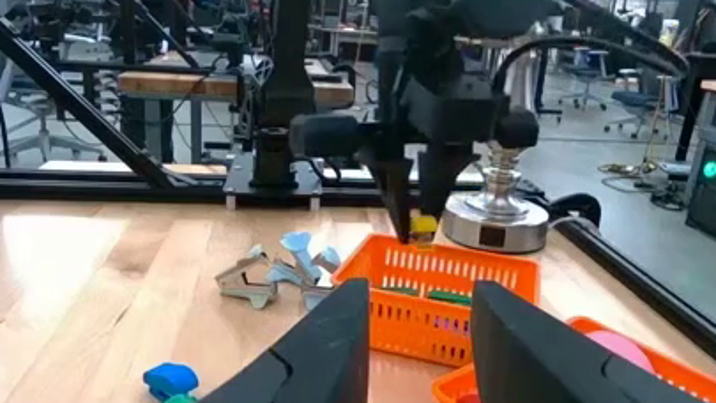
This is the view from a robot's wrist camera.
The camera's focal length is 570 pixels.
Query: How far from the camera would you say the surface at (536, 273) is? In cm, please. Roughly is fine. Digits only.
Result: 49
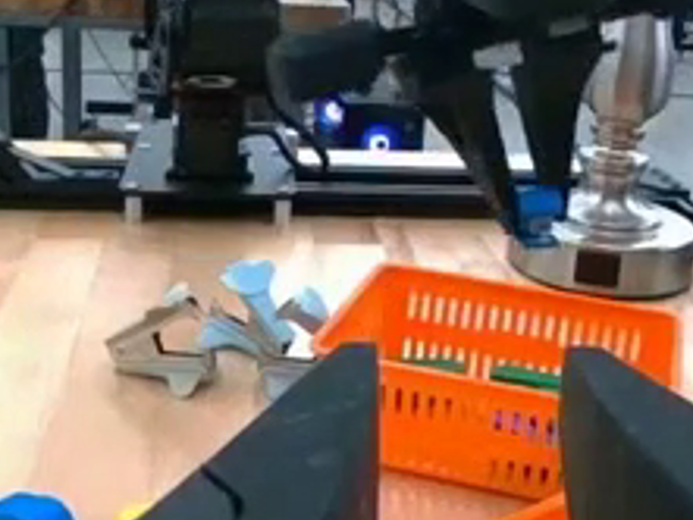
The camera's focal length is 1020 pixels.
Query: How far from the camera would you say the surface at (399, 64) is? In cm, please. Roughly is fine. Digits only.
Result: 41
